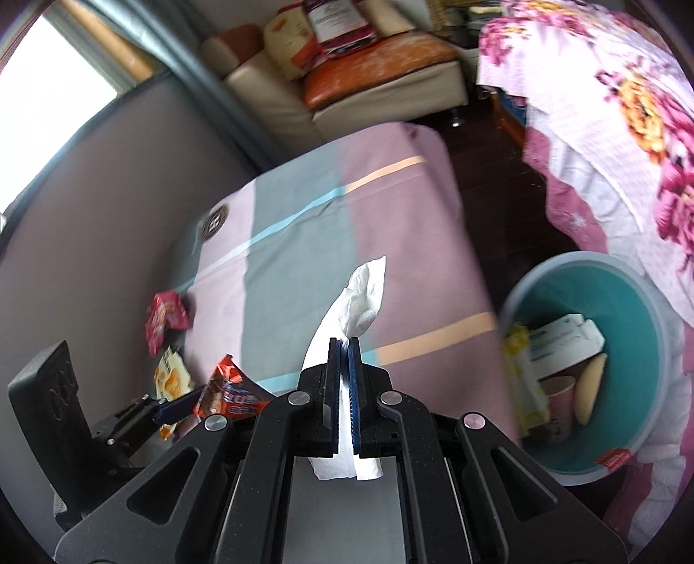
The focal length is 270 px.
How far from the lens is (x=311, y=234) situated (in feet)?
1.018

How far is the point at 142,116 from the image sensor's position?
56.9 cm

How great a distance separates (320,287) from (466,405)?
0.175 metres

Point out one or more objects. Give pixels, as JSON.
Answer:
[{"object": "teal bin", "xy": [650, 330]}]

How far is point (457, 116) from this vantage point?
38.70 inches

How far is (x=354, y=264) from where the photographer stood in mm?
261

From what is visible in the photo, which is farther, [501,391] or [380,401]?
[501,391]

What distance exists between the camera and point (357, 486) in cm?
16.4

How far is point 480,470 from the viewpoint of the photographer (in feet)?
0.151

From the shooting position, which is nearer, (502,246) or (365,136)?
(365,136)

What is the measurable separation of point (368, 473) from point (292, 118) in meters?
1.117

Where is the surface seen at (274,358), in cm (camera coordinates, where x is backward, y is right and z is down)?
(-25.6, -6.8, 7.9)

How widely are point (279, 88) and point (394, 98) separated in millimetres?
444

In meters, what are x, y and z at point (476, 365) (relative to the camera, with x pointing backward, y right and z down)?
(-0.171, 0.097, 0.062)

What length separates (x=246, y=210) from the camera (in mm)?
420

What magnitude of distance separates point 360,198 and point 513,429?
0.908 ft

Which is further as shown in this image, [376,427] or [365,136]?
[365,136]

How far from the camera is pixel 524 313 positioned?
252mm
